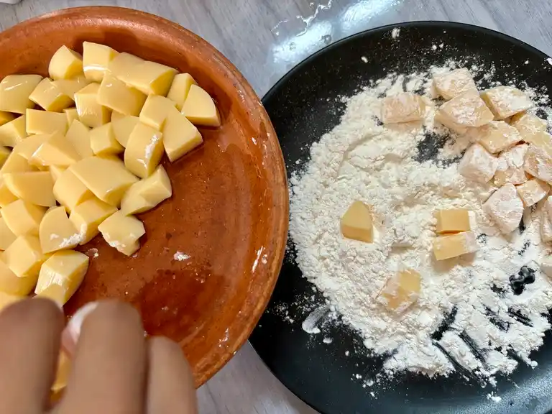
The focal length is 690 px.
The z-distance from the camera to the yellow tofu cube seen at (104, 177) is 33.9 centimeters.
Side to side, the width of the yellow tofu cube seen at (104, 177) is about 2.1 centimeters.
